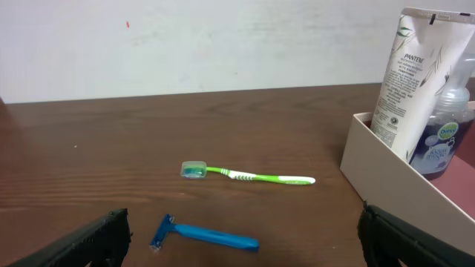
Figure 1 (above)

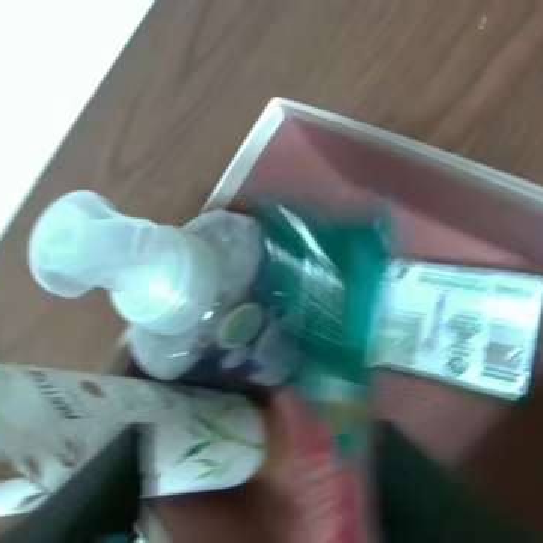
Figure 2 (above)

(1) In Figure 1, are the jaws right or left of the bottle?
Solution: Left.
